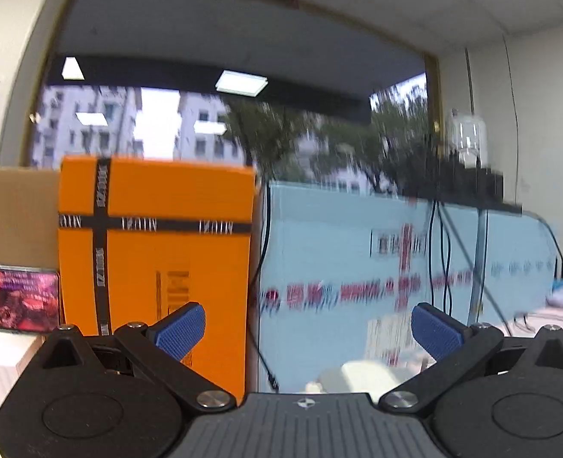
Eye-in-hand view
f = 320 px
[request] Where in the image do you see a blue carton, and how far from the camera (in millimeters)?
[reply] 371,269, 462 mm
[request] What's the depth of point 89,354 in this frame?
[reply] 75 mm
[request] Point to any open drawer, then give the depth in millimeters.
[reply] Not in this picture
